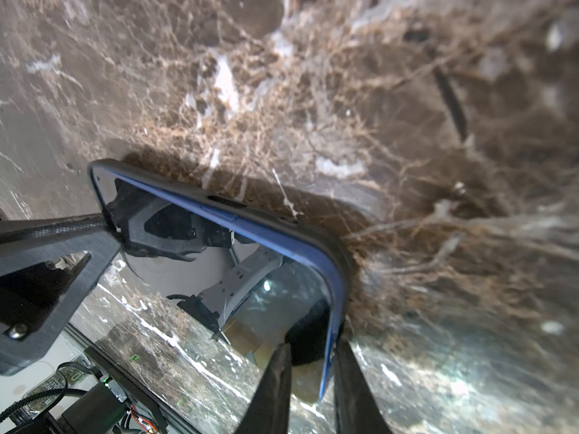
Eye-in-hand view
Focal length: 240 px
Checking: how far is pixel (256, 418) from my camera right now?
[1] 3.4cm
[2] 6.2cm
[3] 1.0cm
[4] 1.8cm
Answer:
[2]
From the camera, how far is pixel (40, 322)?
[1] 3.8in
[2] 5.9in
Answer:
[2]
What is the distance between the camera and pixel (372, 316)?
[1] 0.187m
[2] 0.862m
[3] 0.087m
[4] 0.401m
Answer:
[3]
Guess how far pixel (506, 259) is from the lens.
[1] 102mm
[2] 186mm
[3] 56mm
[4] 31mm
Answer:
[3]
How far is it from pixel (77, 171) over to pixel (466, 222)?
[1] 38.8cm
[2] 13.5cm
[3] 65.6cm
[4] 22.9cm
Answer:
[4]
